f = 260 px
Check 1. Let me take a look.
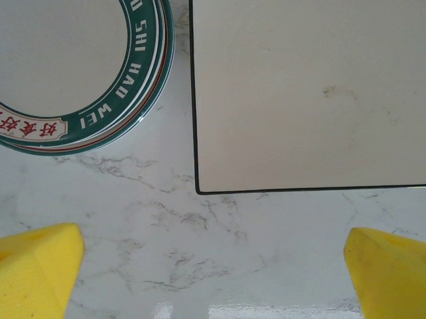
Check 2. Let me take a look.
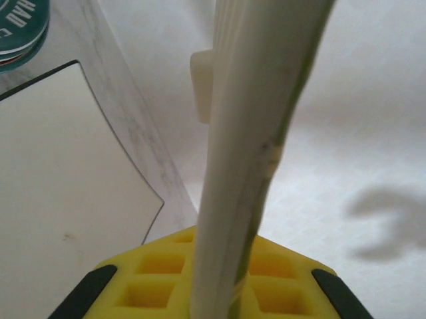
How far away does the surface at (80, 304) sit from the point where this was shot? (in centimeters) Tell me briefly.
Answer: It's about 5.1 centimeters away.
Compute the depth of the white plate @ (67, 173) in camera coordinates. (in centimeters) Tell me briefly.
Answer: Its depth is about 25.7 centimeters.
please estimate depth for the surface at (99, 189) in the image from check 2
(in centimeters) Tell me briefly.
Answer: That's 29.6 centimeters.
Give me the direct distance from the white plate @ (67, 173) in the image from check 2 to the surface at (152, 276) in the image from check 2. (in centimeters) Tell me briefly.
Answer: About 23.6 centimeters.
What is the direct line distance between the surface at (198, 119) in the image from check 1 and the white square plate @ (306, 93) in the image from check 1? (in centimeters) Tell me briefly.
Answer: approx 10.5 centimeters
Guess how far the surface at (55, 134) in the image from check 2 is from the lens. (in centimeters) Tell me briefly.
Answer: I'd say 25.2 centimeters.
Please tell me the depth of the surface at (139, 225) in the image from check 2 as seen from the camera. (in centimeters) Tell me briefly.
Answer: The depth is 35.1 centimeters.
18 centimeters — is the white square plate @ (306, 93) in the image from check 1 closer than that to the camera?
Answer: no
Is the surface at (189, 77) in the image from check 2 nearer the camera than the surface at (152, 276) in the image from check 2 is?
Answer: no
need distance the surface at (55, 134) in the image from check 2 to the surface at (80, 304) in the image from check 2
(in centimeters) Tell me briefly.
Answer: Roughly 24.4 centimeters in a straight line.
